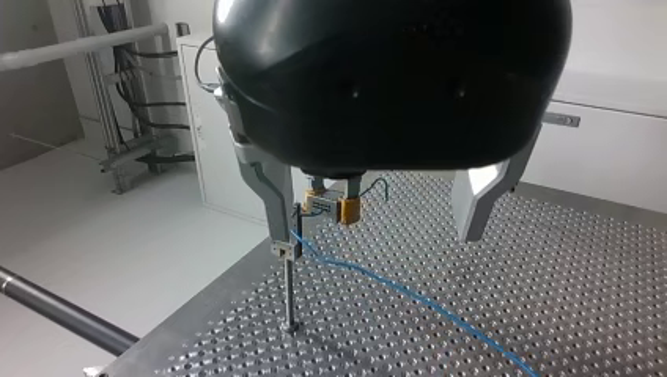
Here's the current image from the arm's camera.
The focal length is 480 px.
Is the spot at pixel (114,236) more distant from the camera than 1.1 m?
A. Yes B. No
A
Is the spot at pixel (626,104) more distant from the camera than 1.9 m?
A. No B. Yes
A
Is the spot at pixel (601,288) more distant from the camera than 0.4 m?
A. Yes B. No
A
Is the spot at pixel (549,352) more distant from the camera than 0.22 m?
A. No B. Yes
B
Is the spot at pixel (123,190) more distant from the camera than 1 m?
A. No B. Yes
B
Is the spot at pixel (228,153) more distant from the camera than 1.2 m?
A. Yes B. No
A
